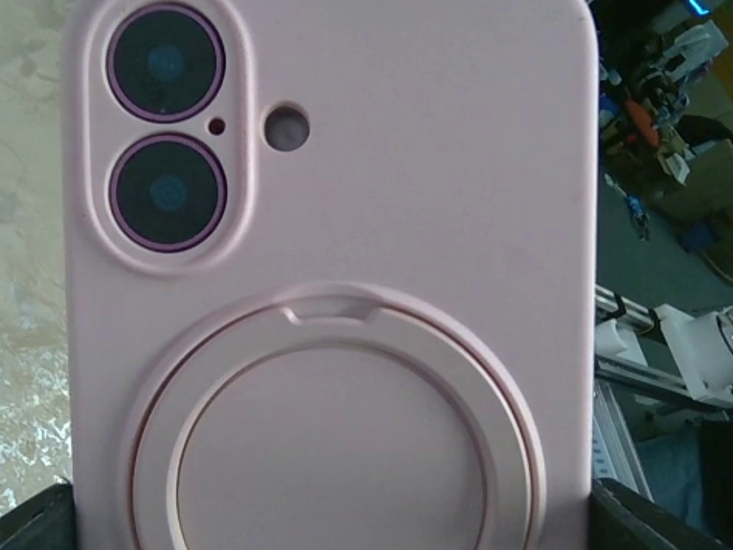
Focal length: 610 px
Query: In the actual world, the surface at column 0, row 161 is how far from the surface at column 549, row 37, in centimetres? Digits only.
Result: 35.5
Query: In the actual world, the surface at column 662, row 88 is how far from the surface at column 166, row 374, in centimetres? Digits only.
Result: 233.8
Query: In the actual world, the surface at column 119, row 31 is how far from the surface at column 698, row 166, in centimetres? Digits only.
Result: 456.0
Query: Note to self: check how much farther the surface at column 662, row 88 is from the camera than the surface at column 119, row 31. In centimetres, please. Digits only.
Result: 201.5
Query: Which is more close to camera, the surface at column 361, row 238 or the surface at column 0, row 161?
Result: surface at column 361, row 238
